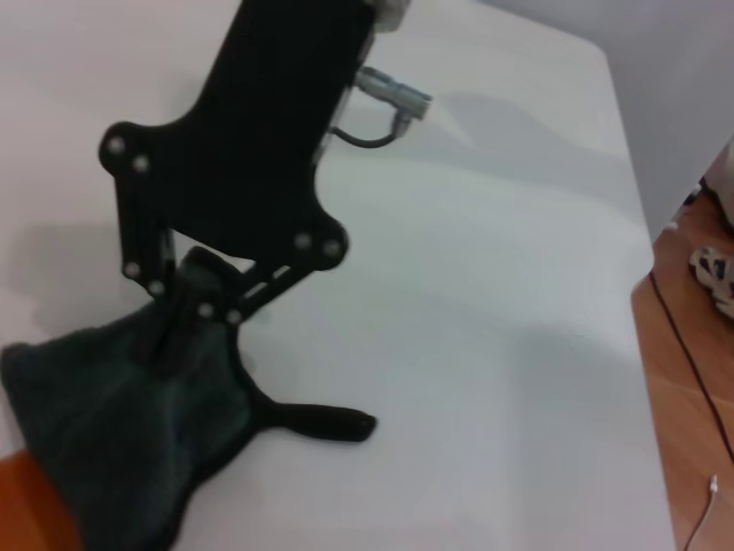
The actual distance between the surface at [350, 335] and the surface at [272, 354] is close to forty-four millimetres.
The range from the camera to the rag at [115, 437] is two hundred fifty-nine millimetres.
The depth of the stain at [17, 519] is two hundred forty-five millimetres.
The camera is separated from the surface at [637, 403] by three hundred eighty millimetres.
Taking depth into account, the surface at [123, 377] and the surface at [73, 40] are three hundred twelve millimetres apart.
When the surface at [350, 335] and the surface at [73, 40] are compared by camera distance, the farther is the surface at [73, 40].
